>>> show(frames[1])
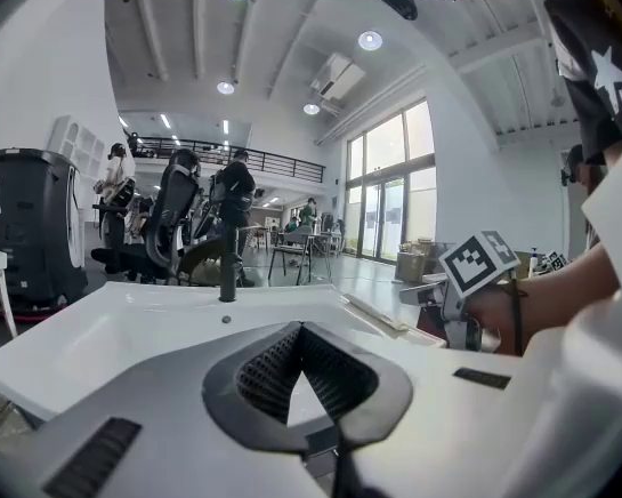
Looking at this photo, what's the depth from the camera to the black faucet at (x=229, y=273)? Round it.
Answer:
~0.4 meters.
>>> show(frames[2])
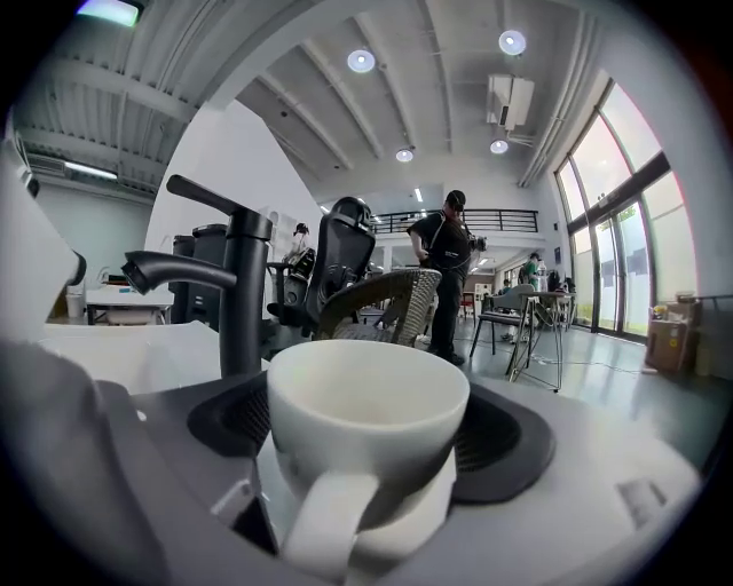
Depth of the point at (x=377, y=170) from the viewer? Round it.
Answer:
~5.8 meters.
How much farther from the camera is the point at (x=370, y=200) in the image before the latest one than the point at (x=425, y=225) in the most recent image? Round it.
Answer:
3.6 meters.
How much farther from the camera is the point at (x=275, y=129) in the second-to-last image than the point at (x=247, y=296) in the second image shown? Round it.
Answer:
5.2 meters.
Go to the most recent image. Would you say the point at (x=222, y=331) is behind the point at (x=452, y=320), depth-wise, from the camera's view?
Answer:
No.
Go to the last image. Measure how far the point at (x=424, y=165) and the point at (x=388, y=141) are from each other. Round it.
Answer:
~1.5 meters.
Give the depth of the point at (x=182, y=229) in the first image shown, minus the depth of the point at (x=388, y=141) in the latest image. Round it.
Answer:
-4.0 meters.
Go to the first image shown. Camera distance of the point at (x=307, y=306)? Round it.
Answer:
~0.4 meters.
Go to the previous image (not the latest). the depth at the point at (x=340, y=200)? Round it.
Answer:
~5.9 meters.
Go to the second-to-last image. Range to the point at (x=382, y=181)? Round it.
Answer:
~4.6 meters.
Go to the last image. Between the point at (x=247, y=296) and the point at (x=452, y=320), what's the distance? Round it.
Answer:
~1.6 meters.
